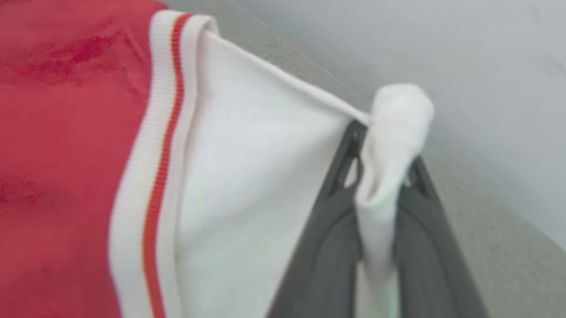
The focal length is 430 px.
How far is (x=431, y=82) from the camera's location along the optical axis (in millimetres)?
466

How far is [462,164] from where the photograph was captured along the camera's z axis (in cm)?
52.9

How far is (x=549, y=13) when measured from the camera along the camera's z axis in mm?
343

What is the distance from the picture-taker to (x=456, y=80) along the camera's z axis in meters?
0.447

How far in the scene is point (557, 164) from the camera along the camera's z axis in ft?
1.487

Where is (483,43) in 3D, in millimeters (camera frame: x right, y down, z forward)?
(202, -117, 400)

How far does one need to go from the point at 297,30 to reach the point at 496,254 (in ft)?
1.099

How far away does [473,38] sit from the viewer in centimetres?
40.1

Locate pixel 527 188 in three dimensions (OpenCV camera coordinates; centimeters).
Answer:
(30.9, 4.1, 50.4)

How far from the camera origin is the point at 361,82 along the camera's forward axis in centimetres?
52.1

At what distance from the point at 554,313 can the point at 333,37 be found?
14.21 inches

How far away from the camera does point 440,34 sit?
1.373 ft

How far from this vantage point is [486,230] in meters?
0.355

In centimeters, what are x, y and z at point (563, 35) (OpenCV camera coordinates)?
(26.1, -11.4, 34.9)
